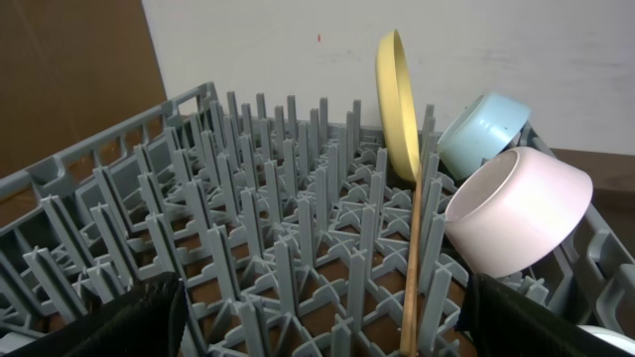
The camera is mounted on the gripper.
Between pixel [324, 177] and pixel [257, 322], the one closer to the camera is pixel [257, 322].
Seen from the camera, pixel [317, 254] lies at a depth of 32.6 centimeters.
Along the camera's viewing axis, pixel [349, 147] is 48.6 centimeters out.
Of pixel [101, 197] and pixel [19, 248], the more distant from the viewpoint is pixel [101, 197].
distance from pixel [101, 197] to pixel [257, 322] is roughly 28.7 centimeters
The distance between the lens and pixel [461, 145] is 36.9 centimeters.
